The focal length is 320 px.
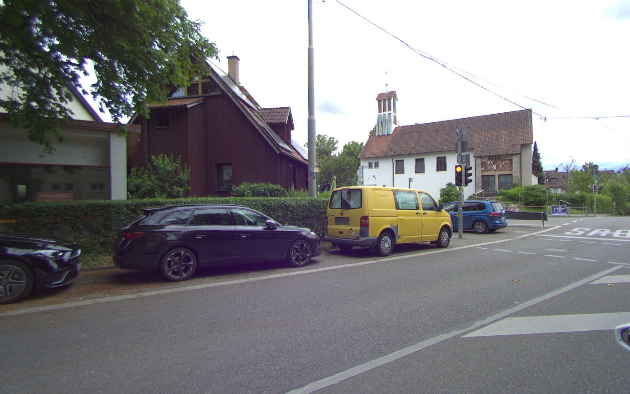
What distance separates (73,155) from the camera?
1178 centimetres

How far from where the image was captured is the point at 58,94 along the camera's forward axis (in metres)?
8.00

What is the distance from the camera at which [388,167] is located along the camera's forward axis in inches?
2123

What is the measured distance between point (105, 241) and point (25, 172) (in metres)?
10.7

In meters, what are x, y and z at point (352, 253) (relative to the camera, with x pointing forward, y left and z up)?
(9.10, -0.98, -1.48)

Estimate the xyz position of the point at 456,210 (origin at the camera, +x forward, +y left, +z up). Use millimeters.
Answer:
(13969, -6031, -476)

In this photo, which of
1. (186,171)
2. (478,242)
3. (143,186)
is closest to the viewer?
(478,242)

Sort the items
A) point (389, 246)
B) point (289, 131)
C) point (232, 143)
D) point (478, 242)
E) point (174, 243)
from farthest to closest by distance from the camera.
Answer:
point (289, 131)
point (232, 143)
point (478, 242)
point (389, 246)
point (174, 243)

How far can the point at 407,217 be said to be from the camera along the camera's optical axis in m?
9.84

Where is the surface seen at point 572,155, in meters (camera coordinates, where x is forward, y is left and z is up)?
(66.76, -52.61, 8.68)

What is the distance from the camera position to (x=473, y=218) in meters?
16.3

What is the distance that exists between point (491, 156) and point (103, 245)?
47269 mm

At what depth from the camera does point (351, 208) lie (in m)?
9.07

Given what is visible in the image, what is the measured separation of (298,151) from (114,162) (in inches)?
436

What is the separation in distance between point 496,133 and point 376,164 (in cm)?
2031

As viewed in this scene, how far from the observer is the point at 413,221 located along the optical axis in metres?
10.0

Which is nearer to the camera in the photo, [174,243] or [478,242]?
[174,243]

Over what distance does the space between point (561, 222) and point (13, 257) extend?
77.8 ft

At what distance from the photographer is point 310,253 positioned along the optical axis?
25.8ft

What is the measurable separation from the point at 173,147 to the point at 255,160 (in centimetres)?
388

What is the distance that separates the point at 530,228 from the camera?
16763 millimetres

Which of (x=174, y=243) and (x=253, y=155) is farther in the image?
(x=253, y=155)

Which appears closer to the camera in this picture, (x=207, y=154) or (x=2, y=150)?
(x=2, y=150)
